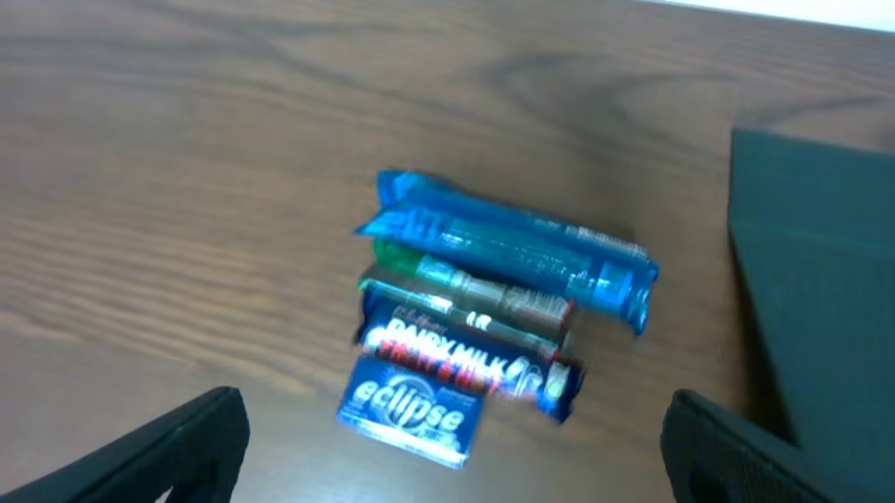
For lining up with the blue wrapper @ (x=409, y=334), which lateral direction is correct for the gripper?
left
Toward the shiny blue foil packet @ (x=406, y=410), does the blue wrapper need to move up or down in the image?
down
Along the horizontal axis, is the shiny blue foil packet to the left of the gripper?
yes
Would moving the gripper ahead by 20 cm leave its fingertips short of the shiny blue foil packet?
no
